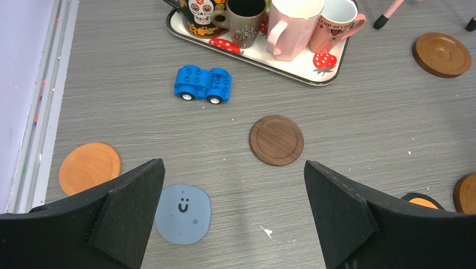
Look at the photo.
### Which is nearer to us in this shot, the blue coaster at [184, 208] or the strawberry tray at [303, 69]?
It's the blue coaster.

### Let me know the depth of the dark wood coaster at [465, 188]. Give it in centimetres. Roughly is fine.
I'd estimate 38cm.

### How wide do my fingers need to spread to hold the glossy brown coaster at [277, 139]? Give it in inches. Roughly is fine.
Somewhere near 3in.

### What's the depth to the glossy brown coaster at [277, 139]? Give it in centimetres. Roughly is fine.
40cm or so.

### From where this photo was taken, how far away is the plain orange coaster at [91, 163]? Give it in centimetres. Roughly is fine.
Roughly 37cm.

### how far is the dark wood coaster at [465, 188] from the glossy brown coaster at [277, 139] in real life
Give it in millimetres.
I'd say 303mm.

